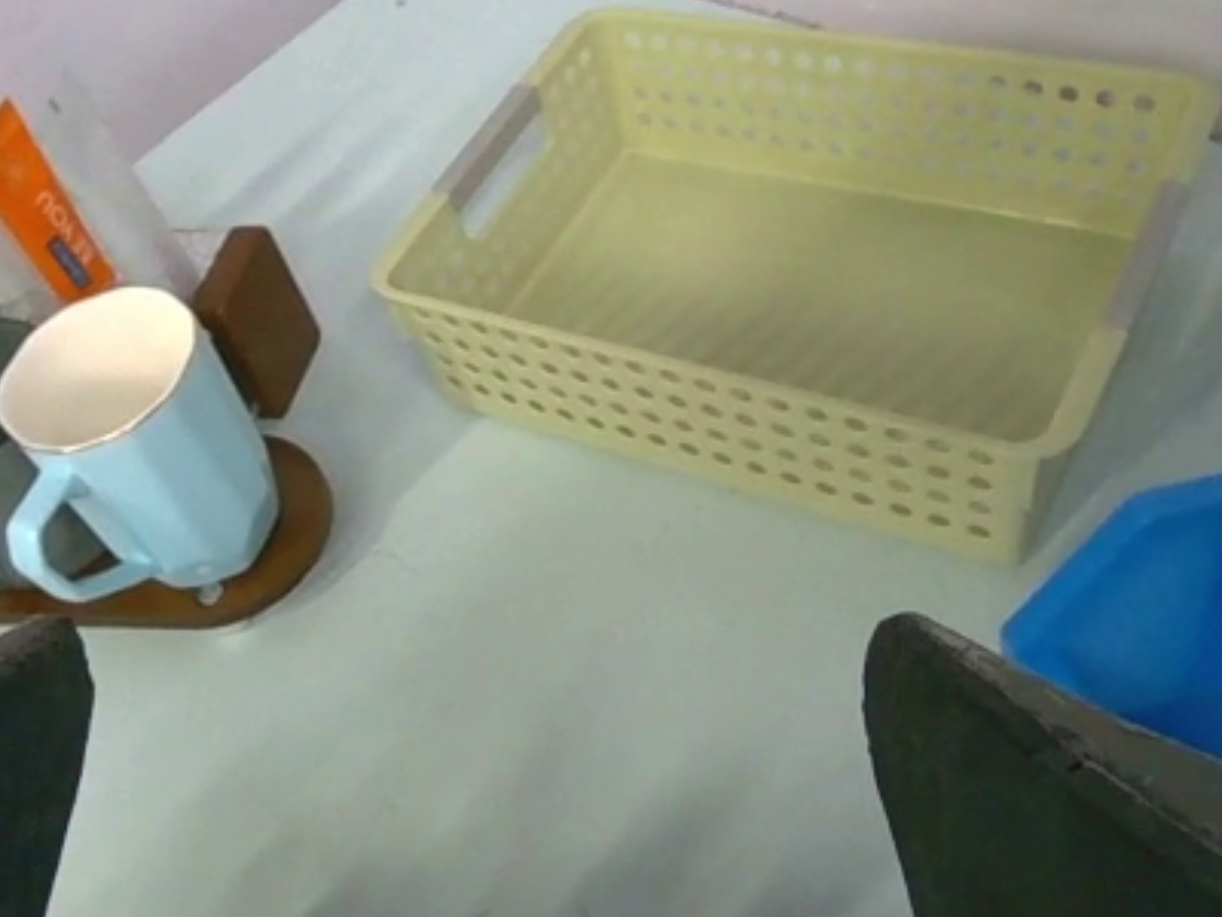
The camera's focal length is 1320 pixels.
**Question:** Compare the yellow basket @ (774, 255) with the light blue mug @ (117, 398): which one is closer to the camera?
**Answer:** Should be the light blue mug.

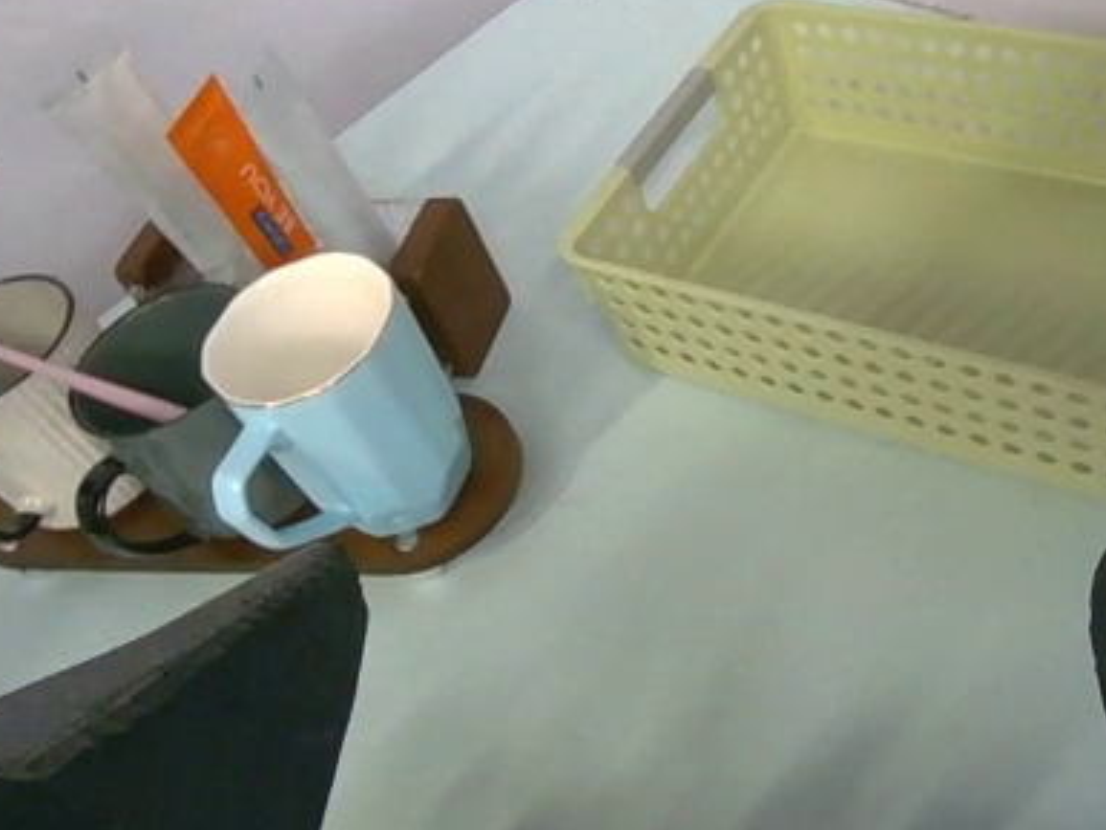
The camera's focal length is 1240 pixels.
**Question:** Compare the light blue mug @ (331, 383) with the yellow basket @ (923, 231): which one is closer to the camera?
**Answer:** Should be the light blue mug.

